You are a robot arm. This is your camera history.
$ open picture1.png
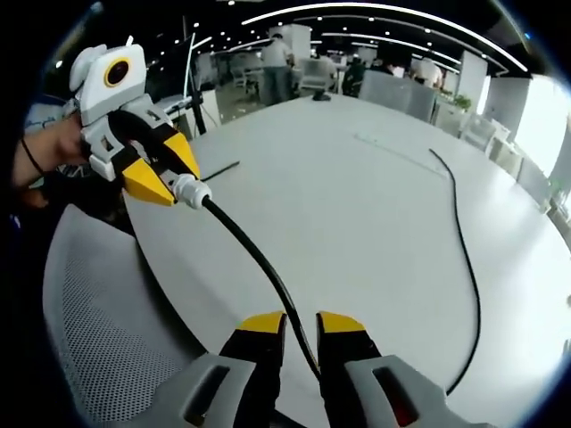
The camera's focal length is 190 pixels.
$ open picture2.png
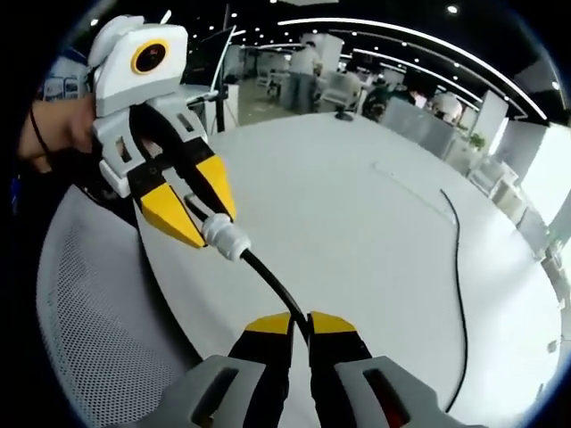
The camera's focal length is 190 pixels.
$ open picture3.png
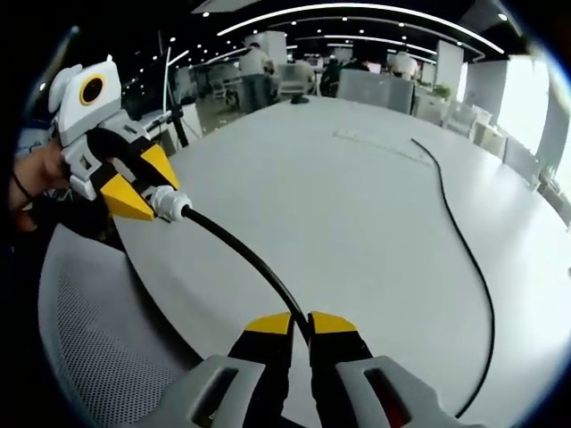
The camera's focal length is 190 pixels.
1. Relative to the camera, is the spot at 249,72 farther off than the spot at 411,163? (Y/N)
Y
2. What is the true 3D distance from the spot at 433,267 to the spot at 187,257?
35.5 centimetres
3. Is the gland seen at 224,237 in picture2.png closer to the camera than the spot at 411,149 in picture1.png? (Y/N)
Y
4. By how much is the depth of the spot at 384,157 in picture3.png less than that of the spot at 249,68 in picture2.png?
339.0 centimetres
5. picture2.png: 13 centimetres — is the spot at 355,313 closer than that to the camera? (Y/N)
N
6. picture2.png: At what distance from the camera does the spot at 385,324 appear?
21.0 centimetres
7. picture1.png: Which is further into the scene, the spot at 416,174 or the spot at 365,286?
The spot at 416,174
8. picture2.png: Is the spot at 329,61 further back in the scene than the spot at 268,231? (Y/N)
Y
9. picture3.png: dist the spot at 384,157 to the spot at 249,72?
328.6 centimetres
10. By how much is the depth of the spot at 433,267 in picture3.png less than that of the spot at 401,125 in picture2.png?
64.8 centimetres
